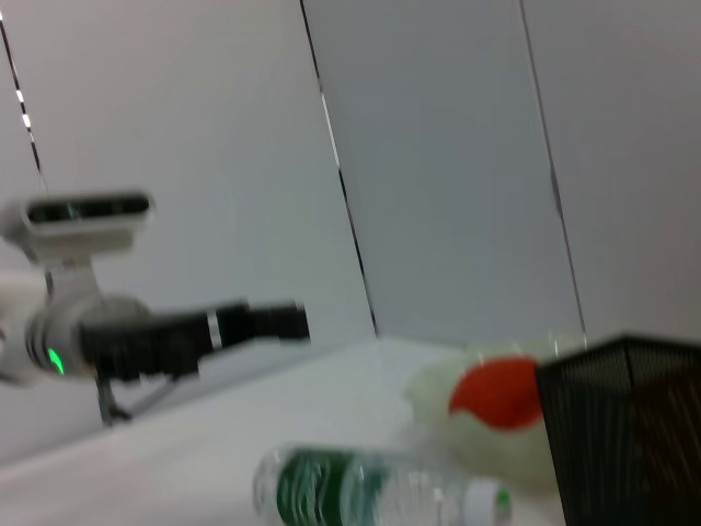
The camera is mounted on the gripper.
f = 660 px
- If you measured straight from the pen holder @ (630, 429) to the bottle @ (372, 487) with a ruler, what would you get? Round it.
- 15cm
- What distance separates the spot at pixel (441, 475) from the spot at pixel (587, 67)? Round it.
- 42cm
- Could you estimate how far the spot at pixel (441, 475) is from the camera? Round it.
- 37cm
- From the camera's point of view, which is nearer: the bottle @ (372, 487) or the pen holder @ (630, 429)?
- The pen holder
